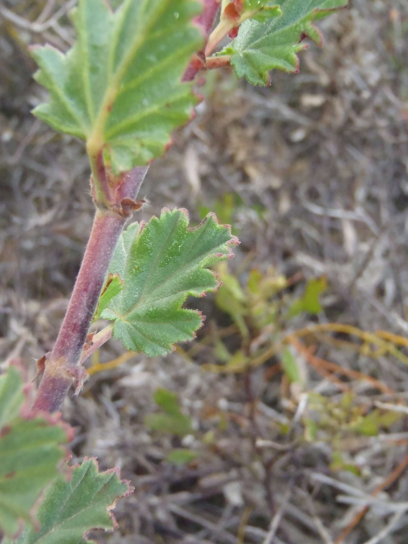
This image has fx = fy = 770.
Looking at this photo, what's the depth of the small green leaflet at (164, 279)? Answer in a sentence.
In camera coordinates, the small green leaflet at (164, 279) has a depth of 154 mm.
Please report the distance between the lens and the hairy stem at (83, 303). Answer in a sentence.
The hairy stem at (83, 303) is at a depth of 130 mm.
distance from camera to point (8, 425)? Answer in a sentence.
From where the picture was taken, point (8, 425) is about 110 mm away.
Compute the depth of point (136, 91) in camera coordinates. Answer in a sentence.
The distance from the camera to point (136, 91) comes out to 119 mm.
The small green leaflet at (164, 279) is how far from the hairy stem at (83, 303)? Answer in a sentence.
As the crow flies, the hairy stem at (83, 303) to the small green leaflet at (164, 279) is 28 mm.
Tell me the distance between point (140, 93) and point (104, 70). Answer in a sentence.
A straight line from point (140, 93) to point (104, 70) would be 6 mm long.
